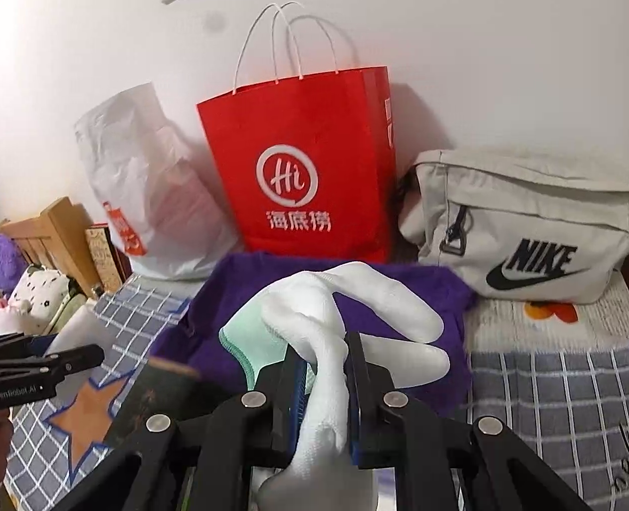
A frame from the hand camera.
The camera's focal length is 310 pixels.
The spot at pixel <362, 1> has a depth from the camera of 30.7 cm.
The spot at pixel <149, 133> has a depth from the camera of 35.6 cm.
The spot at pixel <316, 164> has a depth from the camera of 35.5 cm.
